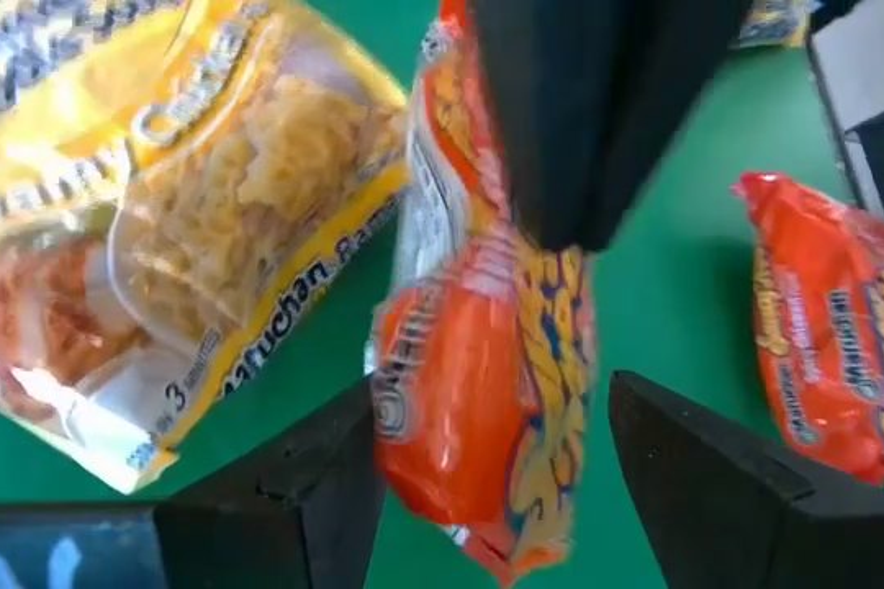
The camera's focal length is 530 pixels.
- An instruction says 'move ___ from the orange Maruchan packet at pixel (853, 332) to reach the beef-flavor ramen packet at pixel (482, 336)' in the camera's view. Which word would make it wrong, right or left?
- right
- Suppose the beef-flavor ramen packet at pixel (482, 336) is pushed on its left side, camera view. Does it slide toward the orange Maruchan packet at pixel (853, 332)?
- yes
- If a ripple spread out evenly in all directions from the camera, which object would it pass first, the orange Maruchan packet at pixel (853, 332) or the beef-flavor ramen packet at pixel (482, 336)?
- the beef-flavor ramen packet
